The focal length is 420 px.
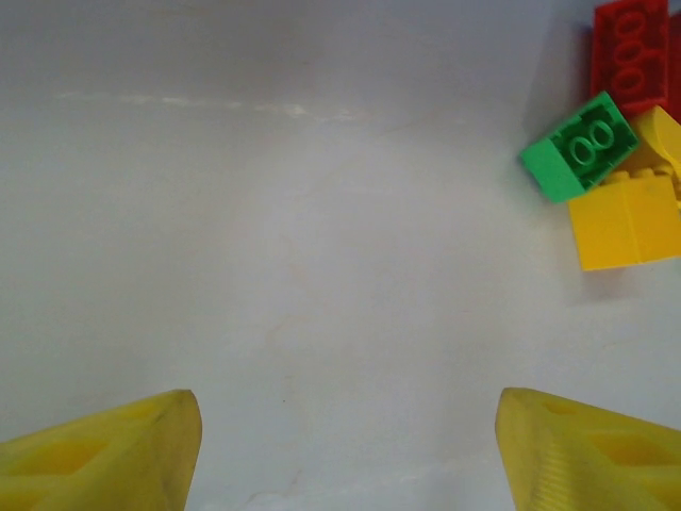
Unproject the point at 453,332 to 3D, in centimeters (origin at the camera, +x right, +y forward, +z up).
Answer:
(5.0, 18.6, -3.5)

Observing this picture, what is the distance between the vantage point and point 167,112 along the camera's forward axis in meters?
0.164

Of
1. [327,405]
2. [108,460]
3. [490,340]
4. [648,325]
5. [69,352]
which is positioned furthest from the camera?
[648,325]

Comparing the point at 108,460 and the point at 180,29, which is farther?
the point at 180,29

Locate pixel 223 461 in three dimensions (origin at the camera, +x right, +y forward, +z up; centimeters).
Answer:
(-4.3, 15.2, -7.6)

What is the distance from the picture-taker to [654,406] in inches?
8.37

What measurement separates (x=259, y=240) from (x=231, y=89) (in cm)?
6.4

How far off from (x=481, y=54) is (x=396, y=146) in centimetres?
7.4

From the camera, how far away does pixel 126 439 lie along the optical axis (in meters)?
0.069

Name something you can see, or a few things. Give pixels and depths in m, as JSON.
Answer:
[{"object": "green brick", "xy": [580, 144], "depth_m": 0.198}]

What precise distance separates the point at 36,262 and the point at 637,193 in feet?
0.806

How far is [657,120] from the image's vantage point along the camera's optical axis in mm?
197

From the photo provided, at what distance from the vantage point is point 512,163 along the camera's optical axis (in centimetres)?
20.8

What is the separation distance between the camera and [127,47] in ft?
0.535

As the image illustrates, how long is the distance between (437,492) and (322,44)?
20.1 cm

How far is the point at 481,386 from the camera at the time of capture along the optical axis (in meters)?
0.186

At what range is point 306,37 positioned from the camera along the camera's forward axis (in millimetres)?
186
